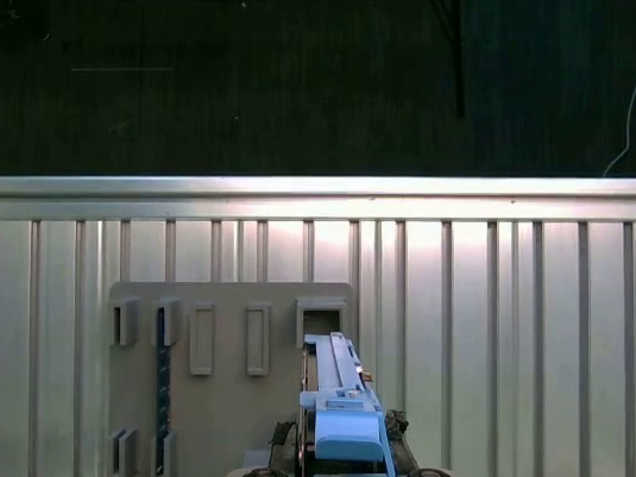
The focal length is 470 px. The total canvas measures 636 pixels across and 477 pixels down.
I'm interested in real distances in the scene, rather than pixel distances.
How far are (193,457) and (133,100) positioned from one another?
3.461ft

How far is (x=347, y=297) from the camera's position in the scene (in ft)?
1.304

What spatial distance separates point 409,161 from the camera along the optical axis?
1.214 metres

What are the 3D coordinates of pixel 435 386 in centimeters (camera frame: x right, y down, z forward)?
(10.1, 12.7, 40.4)

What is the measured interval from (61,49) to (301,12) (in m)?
0.635

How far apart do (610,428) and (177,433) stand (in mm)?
370

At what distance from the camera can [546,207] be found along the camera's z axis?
0.411 meters

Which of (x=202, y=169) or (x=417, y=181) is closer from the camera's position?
(x=417, y=181)

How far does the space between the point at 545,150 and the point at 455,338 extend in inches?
39.09

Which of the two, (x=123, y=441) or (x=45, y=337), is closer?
(x=123, y=441)

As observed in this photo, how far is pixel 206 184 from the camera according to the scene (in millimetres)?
403

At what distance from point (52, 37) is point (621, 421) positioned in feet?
4.686

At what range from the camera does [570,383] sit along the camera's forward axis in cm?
40.6

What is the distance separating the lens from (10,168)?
1.201m

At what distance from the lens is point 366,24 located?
1.229 meters

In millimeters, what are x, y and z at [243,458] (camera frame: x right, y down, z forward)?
(-62, 183, 385)

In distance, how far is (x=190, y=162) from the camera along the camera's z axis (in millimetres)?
1207

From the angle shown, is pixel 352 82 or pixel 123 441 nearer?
pixel 123 441

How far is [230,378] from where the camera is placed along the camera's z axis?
1.274 ft

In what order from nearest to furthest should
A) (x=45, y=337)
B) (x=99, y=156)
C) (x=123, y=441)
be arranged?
(x=123, y=441) < (x=45, y=337) < (x=99, y=156)

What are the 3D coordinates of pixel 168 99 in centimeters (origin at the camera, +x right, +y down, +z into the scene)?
(-38.8, -36.0, 121.4)

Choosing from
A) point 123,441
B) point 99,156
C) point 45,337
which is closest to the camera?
point 123,441

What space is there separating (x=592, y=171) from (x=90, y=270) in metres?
1.246
